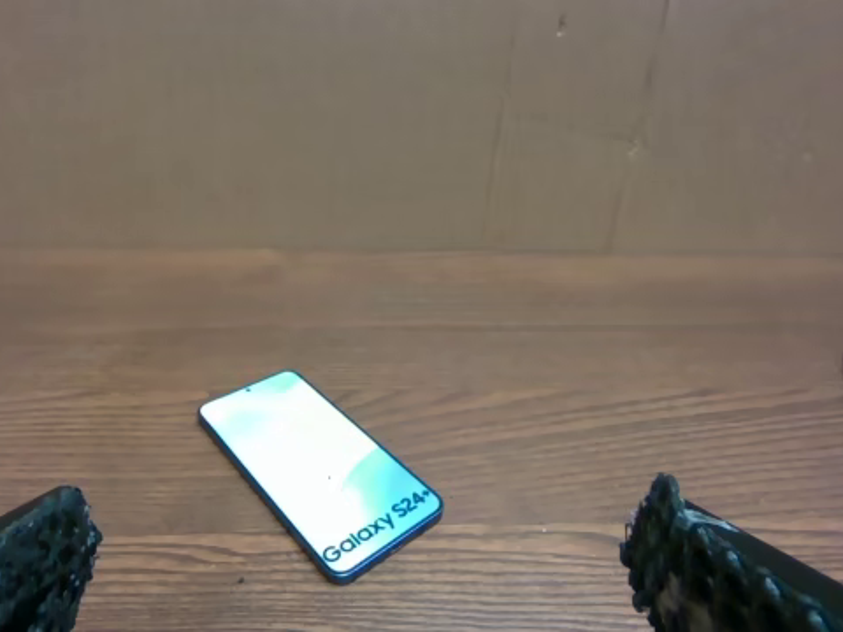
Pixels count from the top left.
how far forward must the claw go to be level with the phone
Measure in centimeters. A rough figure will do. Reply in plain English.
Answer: 16 cm along the approach axis.
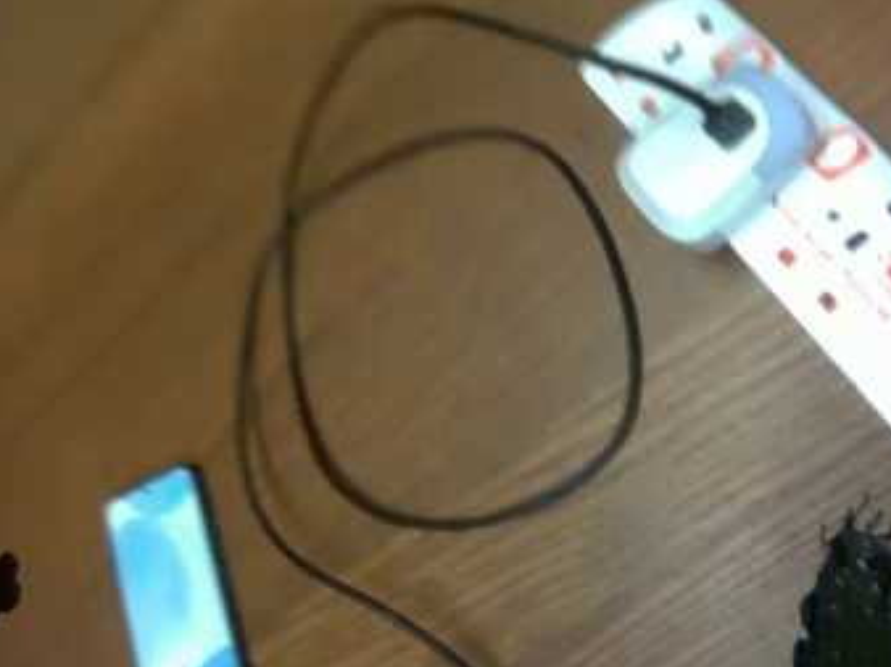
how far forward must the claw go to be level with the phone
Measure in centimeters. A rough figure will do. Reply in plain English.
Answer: 27 cm along the approach axis.
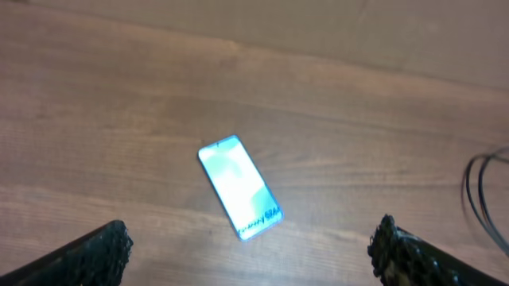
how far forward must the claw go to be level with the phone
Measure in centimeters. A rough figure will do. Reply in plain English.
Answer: 25 cm along the approach axis.
